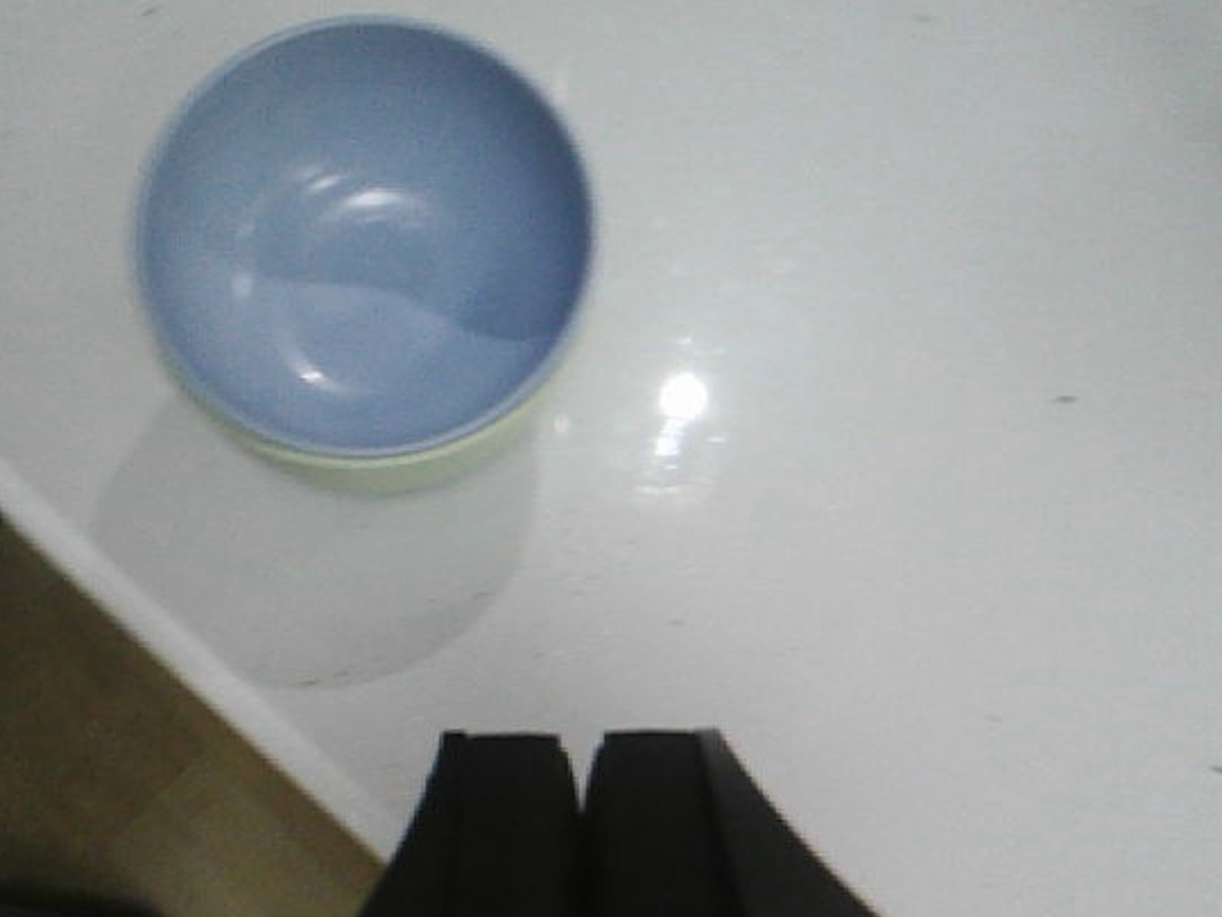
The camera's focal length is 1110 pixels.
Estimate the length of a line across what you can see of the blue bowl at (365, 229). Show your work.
Physical size ≈ 13.1 cm
Opposite edges: (139, 241), (589, 241)
Size in pixels = 589 − 139 = 450 px
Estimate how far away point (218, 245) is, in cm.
35.4
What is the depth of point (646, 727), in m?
0.35
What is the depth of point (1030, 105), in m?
0.47
